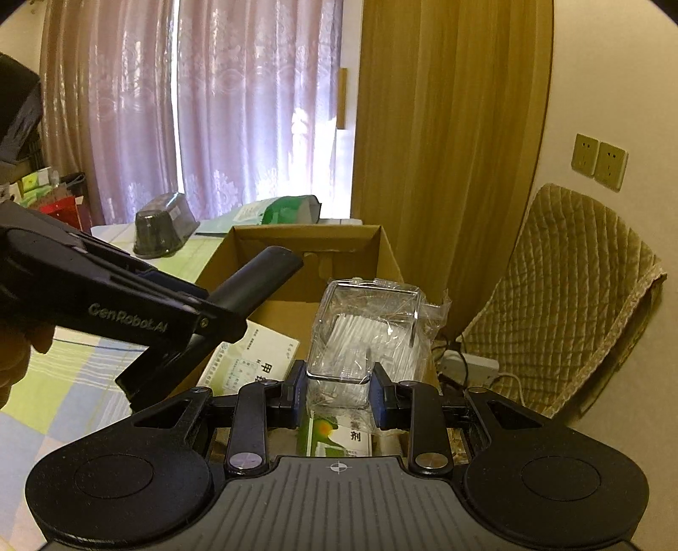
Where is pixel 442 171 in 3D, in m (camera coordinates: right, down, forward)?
(0.254, -0.302, 0.711)

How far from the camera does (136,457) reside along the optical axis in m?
0.05

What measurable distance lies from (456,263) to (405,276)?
0.16 m

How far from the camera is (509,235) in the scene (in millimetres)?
822

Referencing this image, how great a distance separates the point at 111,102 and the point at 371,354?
6.132 feet

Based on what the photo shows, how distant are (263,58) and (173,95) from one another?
0.48 metres

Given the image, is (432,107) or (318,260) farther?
(432,107)

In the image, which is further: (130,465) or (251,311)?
(251,311)

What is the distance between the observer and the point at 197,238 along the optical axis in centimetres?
66.7

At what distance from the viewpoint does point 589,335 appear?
1.481 feet

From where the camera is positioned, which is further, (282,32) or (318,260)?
(282,32)

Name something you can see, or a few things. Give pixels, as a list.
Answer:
- clear plastic case [365, 335]

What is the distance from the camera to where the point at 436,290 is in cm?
92.5

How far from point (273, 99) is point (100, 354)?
4.444 ft

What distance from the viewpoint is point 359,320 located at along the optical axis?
0.16 metres

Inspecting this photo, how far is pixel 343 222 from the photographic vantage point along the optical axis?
750mm

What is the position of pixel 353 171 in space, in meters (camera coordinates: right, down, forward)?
(0.034, -0.287, 0.707)

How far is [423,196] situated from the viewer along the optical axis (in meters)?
0.75
